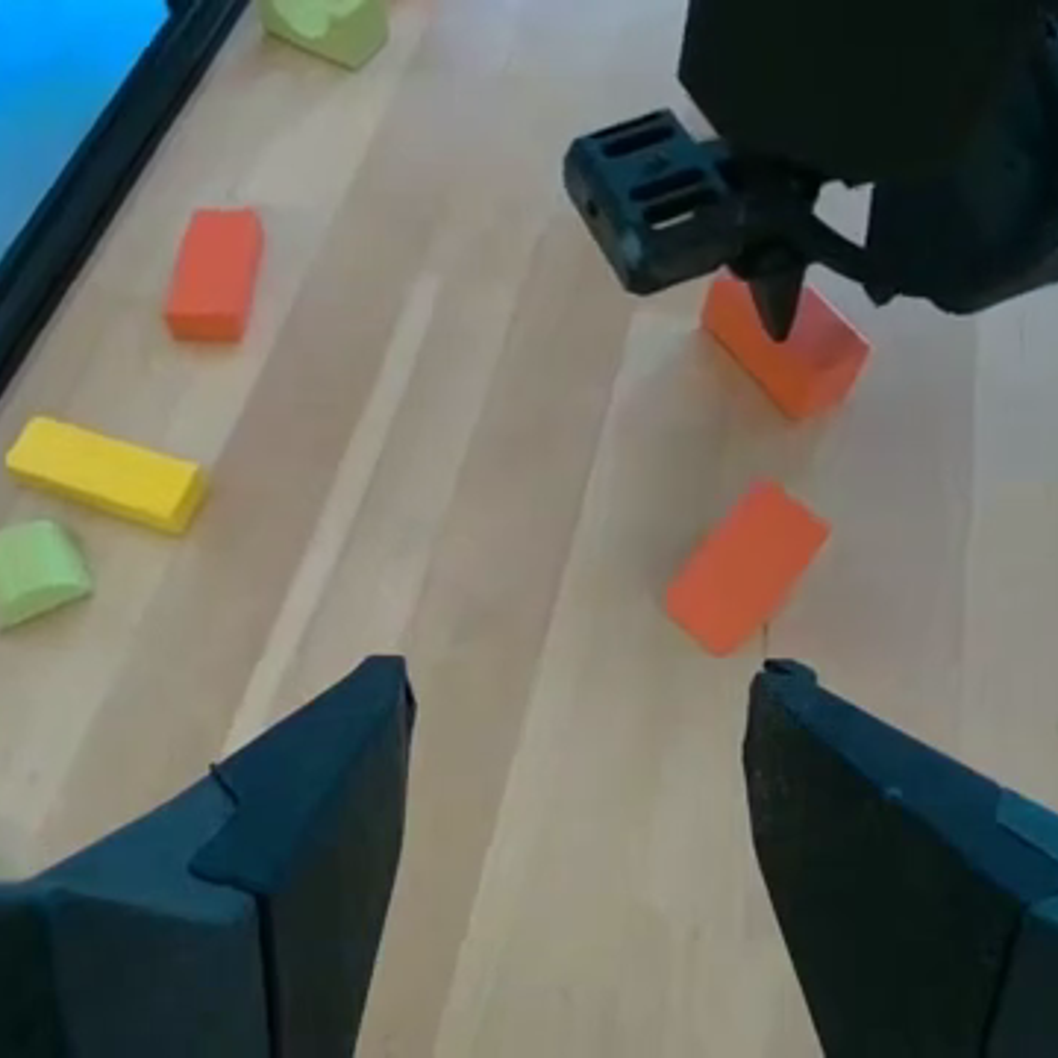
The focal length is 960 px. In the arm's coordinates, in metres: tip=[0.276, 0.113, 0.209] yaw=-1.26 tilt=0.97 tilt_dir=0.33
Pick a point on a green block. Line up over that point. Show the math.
Green block: at (30, 559)
Going straight down, the gripper lands at: (545, 1015)
Error right in the picture: about -0.178 m
Error up in the picture: about 0.140 m
Picture right, in the arm's axes = (cos(yaw), sin(yaw)) = (cos(-1.26), sin(-1.26)) = (0.306, -0.952)
Picture up, in the arm's axes = (-sin(yaw), cos(yaw)) = (0.952, 0.306)
Move = error right * picture right + error up * picture up = -0.178 * (0.306, -0.952) + 0.140 * (0.952, 0.306) = (0.079, 0.212) m
Goal = tip + move = (0.276, 0.113) + (0.079, 0.212) = (0.355, 0.325) m
Length of the move = sqrt(0.079^2 + 0.212^2) = 0.226 m
Lined up to begin with (within 0.02 m)? 0.226 >= 0.02, so no
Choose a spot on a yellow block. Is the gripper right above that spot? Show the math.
Yellow block: at (72, 459)
Going straight down, the gripper lands at: (545, 1015)
Error right in the picture: about -0.172 m
Error up in the picture: about 0.183 m
Picture right, in the arm's axes = (cos(yaw), sin(yaw)) = (cos(-1.26), sin(-1.26)) = (0.306, -0.952)
Picture up, in the arm's axes = (-sin(yaw), cos(yaw)) = (0.952, 0.306)
Move = error right * picture right + error up * picture up = -0.172 * (0.306, -0.952) + 0.183 * (0.952, 0.306) = (0.122, 0.220) m
Goal = tip + move = (0.276, 0.113) + (0.122, 0.220) = (0.398, 0.333) m
Length of the move = sqrt(0.122^2 + 0.220^2) = 0.252 m
Lined up (within 0.02 m)? 0.252 >= 0.02, so no
